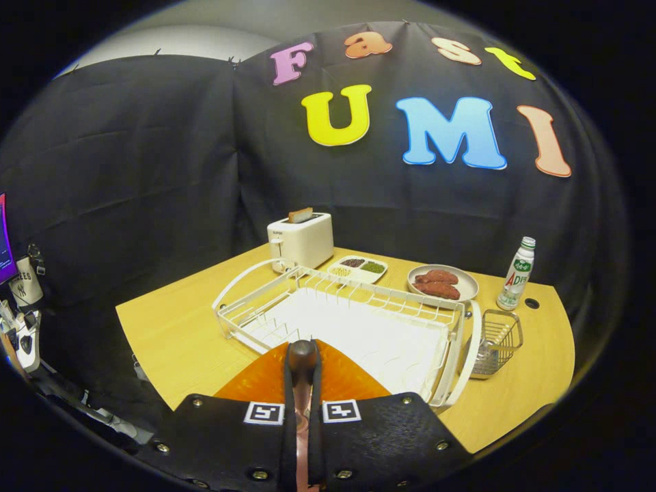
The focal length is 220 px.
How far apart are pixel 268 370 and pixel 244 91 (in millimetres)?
1368

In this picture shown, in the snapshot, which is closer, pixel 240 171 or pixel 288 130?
pixel 288 130

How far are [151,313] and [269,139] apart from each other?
0.971m

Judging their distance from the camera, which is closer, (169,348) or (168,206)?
(169,348)

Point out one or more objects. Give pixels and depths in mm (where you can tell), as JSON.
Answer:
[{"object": "spoon", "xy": [302, 355]}, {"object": "white dish rack", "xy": [337, 321], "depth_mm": 430}, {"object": "small wire basket", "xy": [498, 339]}, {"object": "bottle", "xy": [516, 273]}, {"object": "orange plate", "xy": [262, 383], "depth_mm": 79}, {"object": "white toaster", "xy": [301, 239], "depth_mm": 618}]

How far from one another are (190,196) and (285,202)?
1.540 ft

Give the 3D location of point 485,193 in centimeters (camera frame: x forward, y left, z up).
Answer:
(58.0, -52.0, 19.9)

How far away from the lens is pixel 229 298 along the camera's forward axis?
51.8cm

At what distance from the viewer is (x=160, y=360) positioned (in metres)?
0.262

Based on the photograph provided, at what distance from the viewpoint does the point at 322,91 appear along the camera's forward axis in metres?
0.759

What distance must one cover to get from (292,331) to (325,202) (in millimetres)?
652

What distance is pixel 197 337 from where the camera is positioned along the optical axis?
13.73 inches

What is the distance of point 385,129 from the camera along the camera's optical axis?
70.8cm

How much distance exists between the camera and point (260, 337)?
368 millimetres

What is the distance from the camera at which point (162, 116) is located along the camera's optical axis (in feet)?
2.159

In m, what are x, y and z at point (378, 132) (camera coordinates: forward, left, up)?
(0.725, -0.199, 0.487)

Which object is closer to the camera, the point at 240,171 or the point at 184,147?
the point at 184,147

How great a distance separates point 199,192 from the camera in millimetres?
937
